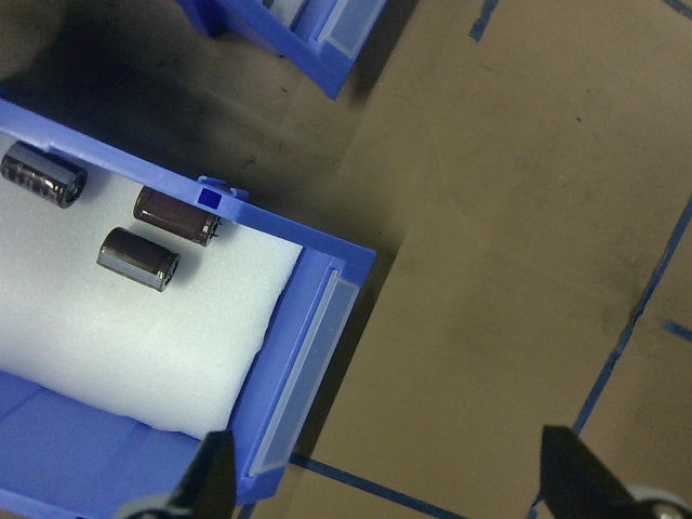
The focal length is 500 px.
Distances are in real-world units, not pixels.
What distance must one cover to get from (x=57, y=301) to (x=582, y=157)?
0.419 meters

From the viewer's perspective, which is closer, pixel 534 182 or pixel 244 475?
pixel 244 475

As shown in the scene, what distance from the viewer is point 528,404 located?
43.3 centimetres

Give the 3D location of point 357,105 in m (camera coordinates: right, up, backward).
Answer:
(0.005, 0.119, -0.388)

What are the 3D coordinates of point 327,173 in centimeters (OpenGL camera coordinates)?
(-1.8, 6.7, -39.2)

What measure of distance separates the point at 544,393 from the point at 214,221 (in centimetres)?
31.1

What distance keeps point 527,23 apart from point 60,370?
0.442 m

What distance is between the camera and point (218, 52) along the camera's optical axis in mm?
372

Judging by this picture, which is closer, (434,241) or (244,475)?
(244,475)

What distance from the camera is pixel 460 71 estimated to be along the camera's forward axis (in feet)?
1.287

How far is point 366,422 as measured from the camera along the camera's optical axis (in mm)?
421

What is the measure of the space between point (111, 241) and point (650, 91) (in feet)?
1.413

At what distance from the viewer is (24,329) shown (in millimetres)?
357

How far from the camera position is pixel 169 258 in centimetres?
34.1

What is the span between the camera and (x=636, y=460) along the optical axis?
1.476ft

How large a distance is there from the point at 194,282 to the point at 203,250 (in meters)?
0.025

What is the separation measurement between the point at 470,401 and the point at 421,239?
0.482ft

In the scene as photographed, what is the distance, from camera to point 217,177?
0.383 metres

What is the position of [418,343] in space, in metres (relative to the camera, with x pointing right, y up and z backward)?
(0.057, -0.071, -0.417)

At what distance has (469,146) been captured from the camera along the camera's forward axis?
400mm
